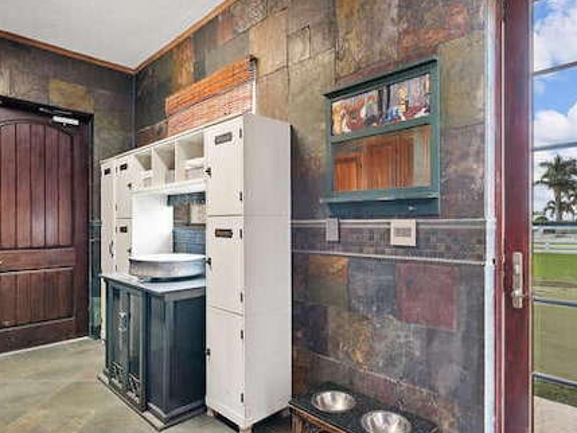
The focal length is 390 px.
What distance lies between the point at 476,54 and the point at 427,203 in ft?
2.33

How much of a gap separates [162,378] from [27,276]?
2.43 m

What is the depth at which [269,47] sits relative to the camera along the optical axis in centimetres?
288

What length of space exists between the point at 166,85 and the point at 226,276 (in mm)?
2580

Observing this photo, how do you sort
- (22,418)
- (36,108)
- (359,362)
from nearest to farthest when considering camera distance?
(359,362) → (22,418) → (36,108)

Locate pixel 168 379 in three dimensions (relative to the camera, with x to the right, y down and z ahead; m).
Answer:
(-0.76, 1.05, 2.51)

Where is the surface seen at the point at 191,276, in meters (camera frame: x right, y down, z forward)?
(-0.70, 0.44, 2.88)

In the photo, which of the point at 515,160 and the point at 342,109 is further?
the point at 342,109

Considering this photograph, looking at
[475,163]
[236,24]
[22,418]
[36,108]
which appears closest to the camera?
[475,163]

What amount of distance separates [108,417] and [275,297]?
137 centimetres

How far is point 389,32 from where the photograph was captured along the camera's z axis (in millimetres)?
2113

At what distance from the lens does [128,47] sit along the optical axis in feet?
13.5

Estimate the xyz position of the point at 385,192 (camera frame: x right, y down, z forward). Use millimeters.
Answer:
(513, -122, 2041)

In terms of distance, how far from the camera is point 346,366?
7.46 feet

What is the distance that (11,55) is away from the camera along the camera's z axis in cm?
394

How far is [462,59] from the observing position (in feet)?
5.93

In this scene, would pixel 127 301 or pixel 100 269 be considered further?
pixel 100 269

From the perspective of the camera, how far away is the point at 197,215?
3.51 metres

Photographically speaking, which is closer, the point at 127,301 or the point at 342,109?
the point at 342,109

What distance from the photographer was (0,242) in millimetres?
3917

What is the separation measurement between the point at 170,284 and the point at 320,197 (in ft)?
3.97

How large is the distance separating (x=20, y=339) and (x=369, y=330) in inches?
144

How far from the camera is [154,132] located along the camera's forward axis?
4322 millimetres
